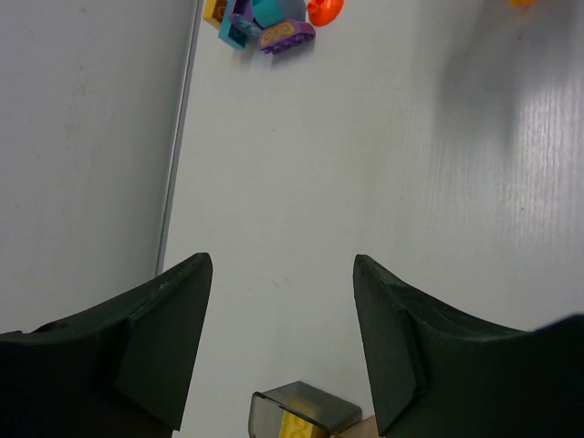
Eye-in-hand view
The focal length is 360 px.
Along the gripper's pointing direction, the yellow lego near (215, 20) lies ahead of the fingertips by 388 mm.
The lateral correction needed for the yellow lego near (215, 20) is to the left.
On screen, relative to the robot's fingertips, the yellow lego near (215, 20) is higher.
